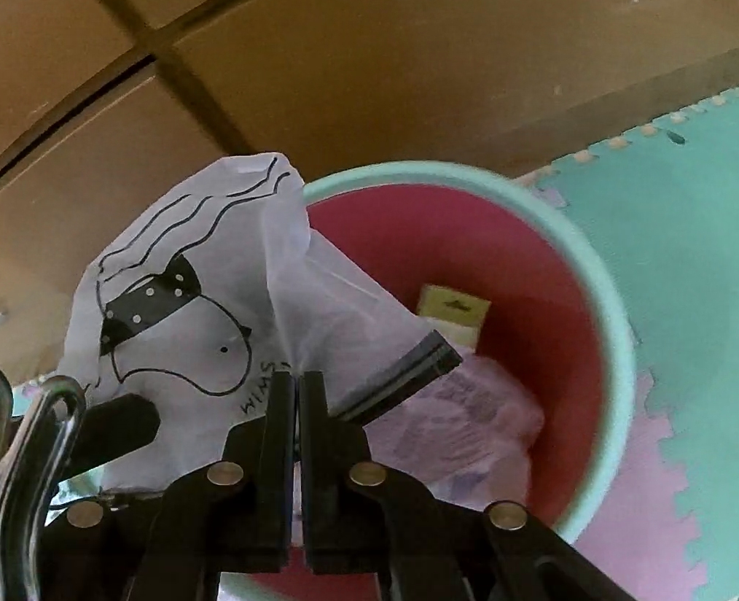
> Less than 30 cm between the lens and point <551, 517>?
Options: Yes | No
Yes
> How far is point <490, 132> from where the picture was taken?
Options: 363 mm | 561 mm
363 mm
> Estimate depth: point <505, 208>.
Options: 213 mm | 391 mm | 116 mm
213 mm
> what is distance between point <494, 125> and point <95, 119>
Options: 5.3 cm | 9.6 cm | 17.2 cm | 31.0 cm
31.0 cm
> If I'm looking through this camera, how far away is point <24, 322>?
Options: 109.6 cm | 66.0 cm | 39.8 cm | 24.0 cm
39.8 cm
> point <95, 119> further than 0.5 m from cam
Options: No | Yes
No
